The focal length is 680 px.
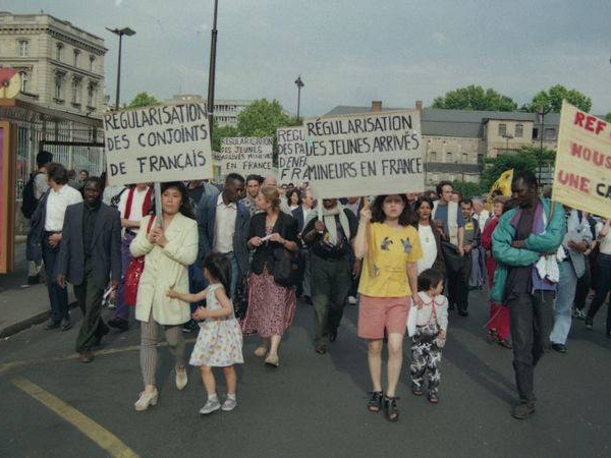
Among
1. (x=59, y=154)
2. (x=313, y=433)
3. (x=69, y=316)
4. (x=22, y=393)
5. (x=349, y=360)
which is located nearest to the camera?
(x=313, y=433)

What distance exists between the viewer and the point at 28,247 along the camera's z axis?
10.4 m

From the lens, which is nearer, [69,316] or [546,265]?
[546,265]

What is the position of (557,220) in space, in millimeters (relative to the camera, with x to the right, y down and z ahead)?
(2065, -71, 5524)

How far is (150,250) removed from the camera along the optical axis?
18.1 feet

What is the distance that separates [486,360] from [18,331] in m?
5.56

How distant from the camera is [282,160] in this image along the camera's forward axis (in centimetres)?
1571

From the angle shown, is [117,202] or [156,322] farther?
[117,202]

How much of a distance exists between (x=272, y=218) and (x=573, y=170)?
308cm

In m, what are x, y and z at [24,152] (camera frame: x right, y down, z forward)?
(-5.87, -1.61, 14.30)

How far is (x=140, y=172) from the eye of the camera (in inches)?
244

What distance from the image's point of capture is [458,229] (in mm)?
9994

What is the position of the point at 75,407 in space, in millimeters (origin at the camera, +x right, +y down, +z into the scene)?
(-1806, 1406, 5368)

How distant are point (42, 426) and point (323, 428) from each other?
203cm

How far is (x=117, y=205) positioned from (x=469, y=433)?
21.7 feet

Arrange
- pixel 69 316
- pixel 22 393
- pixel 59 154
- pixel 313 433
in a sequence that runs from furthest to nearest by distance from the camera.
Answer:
pixel 59 154 → pixel 69 316 → pixel 22 393 → pixel 313 433

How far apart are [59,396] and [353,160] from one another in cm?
328

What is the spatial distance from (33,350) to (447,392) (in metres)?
4.40

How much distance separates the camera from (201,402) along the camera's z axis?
5.58 meters

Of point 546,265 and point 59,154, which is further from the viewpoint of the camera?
point 59,154

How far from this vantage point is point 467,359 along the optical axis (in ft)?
24.3

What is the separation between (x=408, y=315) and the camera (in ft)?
18.3

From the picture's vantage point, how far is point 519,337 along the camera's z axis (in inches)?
218
